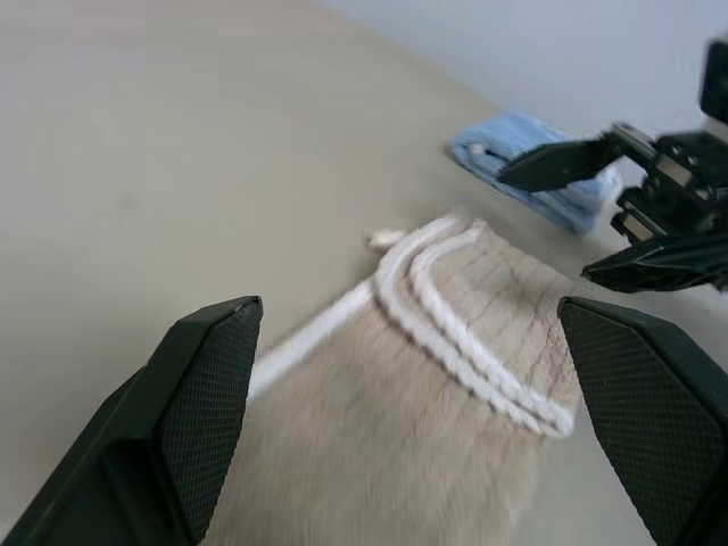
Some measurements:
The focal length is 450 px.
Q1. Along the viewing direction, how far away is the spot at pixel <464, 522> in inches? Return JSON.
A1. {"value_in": 6.3}

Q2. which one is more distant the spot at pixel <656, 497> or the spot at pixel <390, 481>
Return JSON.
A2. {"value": "spot at pixel <390, 481>"}

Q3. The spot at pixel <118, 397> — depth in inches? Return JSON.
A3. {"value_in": 2.5}

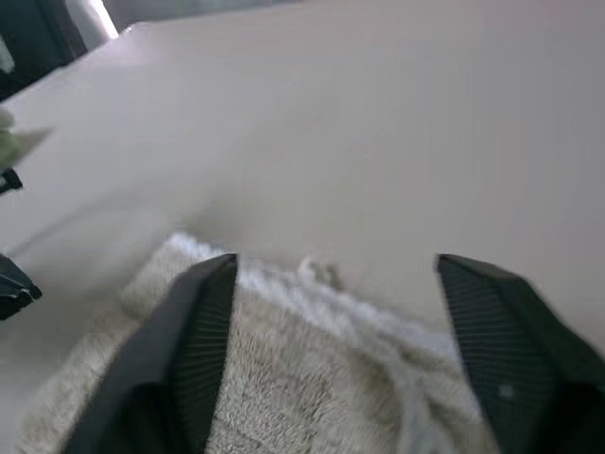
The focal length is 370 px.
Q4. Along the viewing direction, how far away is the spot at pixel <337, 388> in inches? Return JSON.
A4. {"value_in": 5.6}

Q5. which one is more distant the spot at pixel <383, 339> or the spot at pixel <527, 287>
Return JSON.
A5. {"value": "spot at pixel <383, 339>"}

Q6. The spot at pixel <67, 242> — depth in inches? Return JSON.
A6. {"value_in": 10.5}

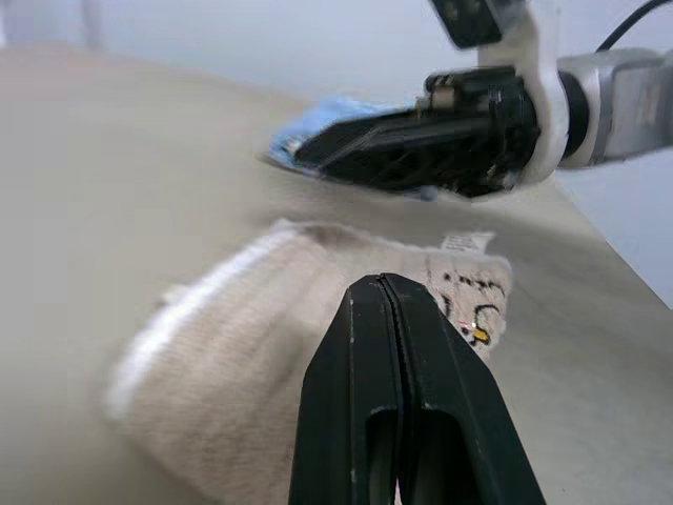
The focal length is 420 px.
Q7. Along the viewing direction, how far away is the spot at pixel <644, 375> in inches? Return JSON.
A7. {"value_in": 8.5}

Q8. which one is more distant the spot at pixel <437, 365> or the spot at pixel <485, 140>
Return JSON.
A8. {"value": "spot at pixel <485, 140>"}

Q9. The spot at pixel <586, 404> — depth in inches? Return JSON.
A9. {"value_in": 7.4}

